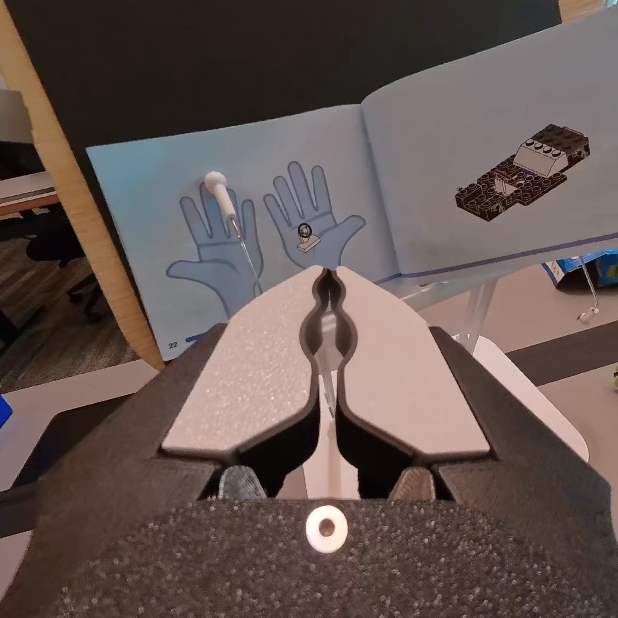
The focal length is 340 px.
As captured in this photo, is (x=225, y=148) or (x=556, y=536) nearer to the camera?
(x=556, y=536)

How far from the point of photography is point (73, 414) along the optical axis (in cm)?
42.5

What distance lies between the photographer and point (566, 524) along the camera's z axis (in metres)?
0.052

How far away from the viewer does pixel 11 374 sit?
1797 millimetres

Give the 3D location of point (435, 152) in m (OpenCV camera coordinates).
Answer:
(0.065, -0.080, 0.163)

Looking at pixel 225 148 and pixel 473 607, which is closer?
pixel 473 607

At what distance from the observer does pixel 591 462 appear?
252 mm

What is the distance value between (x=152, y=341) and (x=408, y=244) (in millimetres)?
142

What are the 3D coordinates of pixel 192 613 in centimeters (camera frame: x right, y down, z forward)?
(-1.4, 3.7, 4.4)

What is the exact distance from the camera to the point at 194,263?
17.3cm

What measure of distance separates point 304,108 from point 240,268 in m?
0.089

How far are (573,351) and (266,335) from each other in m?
0.375

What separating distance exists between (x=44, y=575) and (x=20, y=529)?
37.7 cm

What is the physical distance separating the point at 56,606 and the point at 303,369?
52 millimetres

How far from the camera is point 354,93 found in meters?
0.175

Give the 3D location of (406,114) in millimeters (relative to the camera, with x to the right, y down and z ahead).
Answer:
(50, -99, 164)

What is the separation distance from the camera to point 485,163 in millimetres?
157

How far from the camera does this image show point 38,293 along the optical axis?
2.542m

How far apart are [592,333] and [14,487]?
0.608m

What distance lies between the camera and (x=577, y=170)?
0.146m
